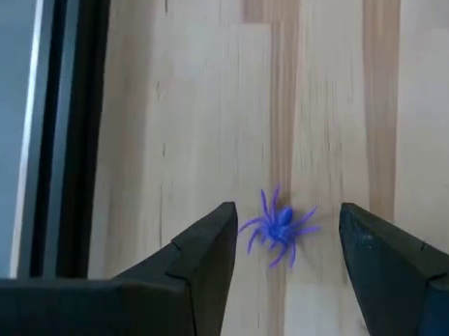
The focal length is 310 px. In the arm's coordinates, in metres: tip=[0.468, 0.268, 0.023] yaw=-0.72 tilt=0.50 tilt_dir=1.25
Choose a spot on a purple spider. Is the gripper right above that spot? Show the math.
Purple spider: pixel (277, 228)
Spot straight below the gripper: (299, 215)
Gap right in the image ~ -0.010 m
Gap up in the image ~ -0.006 m
Image right, in the arm's axes = (cos(yaw), sin(yaw)) = (cos(-0.72), sin(-0.72)) = (0.752, -0.659)
Image up, in the arm's axes = (-sin(yaw), cos(yaw)) = (0.659, 0.752)
Move = gap right * image right + gap up * image up = -0.010 * (0.752, -0.659) + (-0.006) * (0.659, 0.752) = (-0.011, 0.002) m
Goal = tip + move = (0.468, 0.268) + (-0.011, 0.002) = (0.457, 0.270) m
Distance to move = sqrt((-0.011)**2 + 0.002**2) = 0.011 m
Lined up (within 0.02 m)? 0.011 < 0.02, so yes
